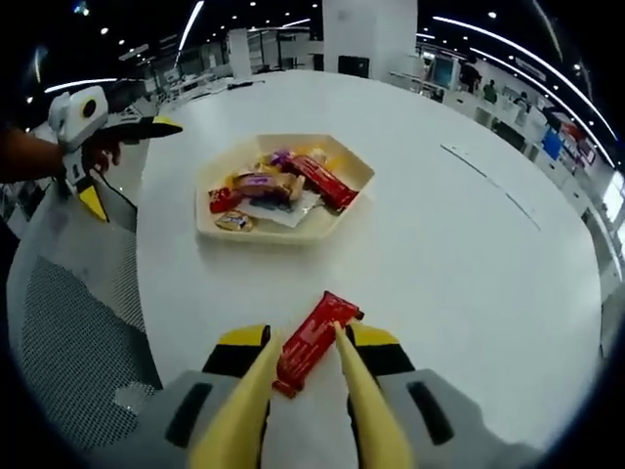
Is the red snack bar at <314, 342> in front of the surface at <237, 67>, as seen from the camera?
Yes
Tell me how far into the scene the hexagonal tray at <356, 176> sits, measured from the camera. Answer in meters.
0.238 meters
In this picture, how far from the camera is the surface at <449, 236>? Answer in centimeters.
20.1 centimeters
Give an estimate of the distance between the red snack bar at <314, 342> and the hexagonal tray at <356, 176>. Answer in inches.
7.5 inches
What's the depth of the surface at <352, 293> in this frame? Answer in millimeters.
167 millimeters
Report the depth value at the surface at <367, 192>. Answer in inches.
9.7 inches
